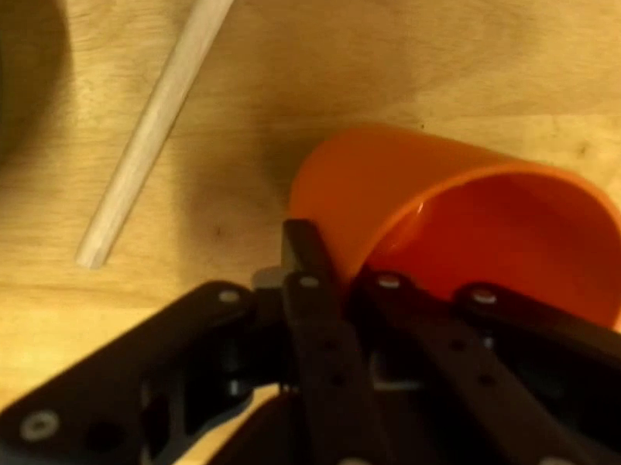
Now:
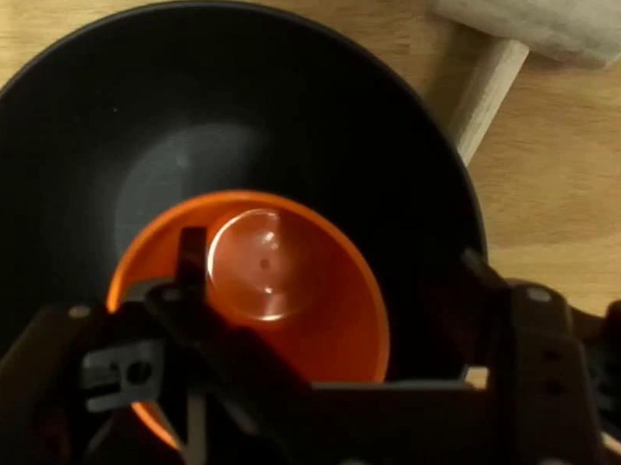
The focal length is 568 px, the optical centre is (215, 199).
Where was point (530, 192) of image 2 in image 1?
[313, 59]
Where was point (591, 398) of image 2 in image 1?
on the gripper
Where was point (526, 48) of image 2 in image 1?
out of view
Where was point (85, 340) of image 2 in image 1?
on the gripper
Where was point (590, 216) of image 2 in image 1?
[372, 84]
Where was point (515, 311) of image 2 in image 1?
on the gripper
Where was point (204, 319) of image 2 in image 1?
on the gripper
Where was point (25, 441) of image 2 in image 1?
on the gripper
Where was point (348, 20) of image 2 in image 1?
out of view
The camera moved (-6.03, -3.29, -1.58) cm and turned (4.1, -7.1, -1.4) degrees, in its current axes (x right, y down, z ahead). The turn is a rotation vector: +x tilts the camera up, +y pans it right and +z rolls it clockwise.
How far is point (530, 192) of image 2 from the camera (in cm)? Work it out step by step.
Match in image 1: (313, 59)
Lens distortion: small
With the camera's turn undone = (313, 59) rotated by (-4.1, 7.1, 1.4) degrees = (388, 101)
Shift in x = 388 - 530 = -142 px
Pixels from centre = 388 - 215 = 173 px
Depth = (focal length * move right - pixels from centre * move ahead) / shift = (568 * (-6.03) - 173 * (-1.58)) / (-142) = (-3425.04 - (-273.34)) / (-142) = -3151.7 / (-142) = 22.2 cm
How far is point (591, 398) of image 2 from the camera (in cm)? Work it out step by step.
Match in image 1: it moves with the camera, so can't triangulate
Depth by eye ~ 8.5 cm
